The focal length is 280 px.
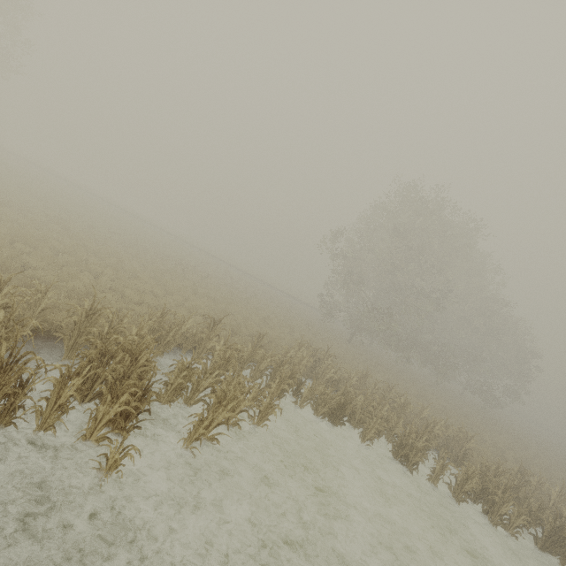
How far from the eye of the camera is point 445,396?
1147 inches

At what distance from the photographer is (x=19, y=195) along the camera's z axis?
18891mm

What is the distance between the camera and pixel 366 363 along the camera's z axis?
2545 cm

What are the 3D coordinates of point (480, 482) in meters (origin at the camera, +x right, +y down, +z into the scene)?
(7.82, 7.89, 11.20)

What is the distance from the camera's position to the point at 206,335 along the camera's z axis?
10.5 metres

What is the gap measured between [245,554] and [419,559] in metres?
5.44

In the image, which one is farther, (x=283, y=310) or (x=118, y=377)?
(x=283, y=310)

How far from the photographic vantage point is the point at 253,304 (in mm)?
25828

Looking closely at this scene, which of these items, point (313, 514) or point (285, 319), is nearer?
point (313, 514)

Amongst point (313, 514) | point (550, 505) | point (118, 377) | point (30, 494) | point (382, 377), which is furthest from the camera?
point (382, 377)

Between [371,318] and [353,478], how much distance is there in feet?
55.3

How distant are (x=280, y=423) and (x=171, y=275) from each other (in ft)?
42.9

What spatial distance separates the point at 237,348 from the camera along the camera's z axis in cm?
1029

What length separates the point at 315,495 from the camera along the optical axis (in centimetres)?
801

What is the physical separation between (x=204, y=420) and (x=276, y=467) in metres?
3.21

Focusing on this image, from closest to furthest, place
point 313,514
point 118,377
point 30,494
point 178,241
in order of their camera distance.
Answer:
point 30,494 < point 118,377 < point 313,514 < point 178,241

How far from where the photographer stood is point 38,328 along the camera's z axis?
7840mm

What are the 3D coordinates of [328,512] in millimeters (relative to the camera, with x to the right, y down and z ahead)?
(1233, 6212, 7660)

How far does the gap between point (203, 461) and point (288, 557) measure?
106 inches

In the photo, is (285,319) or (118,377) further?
(285,319)
